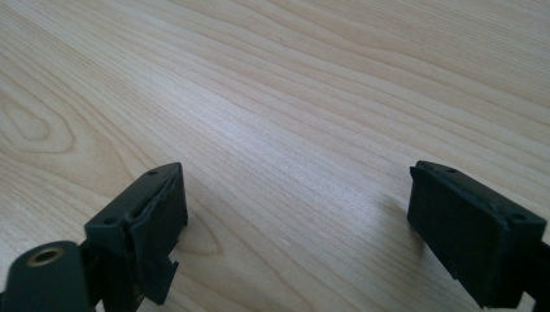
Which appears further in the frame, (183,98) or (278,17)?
(278,17)

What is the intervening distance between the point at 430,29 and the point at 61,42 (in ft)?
0.657

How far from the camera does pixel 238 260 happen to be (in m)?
0.098

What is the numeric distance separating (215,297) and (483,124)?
13.2cm

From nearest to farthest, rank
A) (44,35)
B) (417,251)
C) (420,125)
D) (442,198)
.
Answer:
(442,198)
(417,251)
(420,125)
(44,35)

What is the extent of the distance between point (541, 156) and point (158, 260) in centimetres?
15.0

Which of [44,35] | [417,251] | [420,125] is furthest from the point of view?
[44,35]

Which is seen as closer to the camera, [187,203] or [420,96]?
[187,203]

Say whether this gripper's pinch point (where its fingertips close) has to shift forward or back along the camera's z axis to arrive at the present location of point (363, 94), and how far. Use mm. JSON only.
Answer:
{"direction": "forward", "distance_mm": 21}

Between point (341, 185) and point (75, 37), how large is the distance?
160 millimetres

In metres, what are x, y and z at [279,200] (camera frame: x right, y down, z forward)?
(0.002, 0.017, 0.108)

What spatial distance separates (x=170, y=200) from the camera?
7.7 cm

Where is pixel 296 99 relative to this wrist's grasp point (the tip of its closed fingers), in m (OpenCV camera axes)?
(0.001, -0.033, 0.019)

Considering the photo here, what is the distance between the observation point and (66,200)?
108 millimetres

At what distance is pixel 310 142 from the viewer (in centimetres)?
12.1

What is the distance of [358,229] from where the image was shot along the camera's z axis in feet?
0.339

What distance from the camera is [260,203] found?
108 millimetres

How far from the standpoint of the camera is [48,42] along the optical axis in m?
0.149

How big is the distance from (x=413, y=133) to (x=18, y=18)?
217 mm

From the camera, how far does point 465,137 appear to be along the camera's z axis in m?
0.122

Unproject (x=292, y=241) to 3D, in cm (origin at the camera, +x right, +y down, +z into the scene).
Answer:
(0.6, 3.1, 10.1)

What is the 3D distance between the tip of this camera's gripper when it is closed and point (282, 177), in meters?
0.006

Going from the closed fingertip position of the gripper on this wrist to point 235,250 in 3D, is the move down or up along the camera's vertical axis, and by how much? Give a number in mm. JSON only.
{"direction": "down", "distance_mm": 27}

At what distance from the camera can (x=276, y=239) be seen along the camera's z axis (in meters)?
0.101

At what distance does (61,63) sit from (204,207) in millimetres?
111

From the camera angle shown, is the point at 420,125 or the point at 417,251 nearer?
the point at 417,251

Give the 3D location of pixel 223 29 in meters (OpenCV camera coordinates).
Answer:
(-0.028, -0.070, 0.155)
